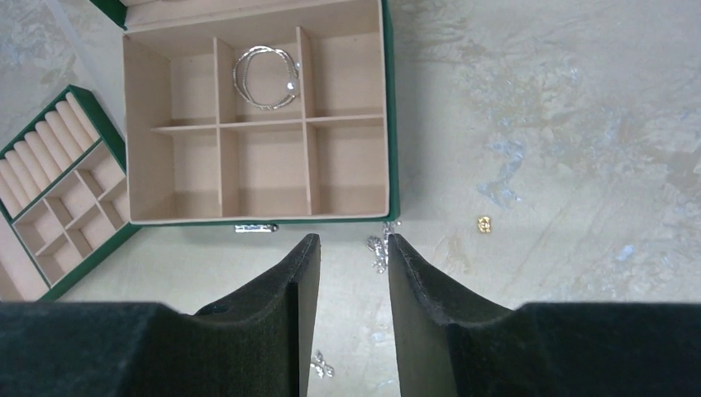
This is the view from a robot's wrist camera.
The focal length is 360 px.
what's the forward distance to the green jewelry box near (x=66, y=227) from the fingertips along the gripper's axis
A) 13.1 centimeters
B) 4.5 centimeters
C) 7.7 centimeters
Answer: A
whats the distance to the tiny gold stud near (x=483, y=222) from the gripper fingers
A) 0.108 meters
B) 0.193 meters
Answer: B
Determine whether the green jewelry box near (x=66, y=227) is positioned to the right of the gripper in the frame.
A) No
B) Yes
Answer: A
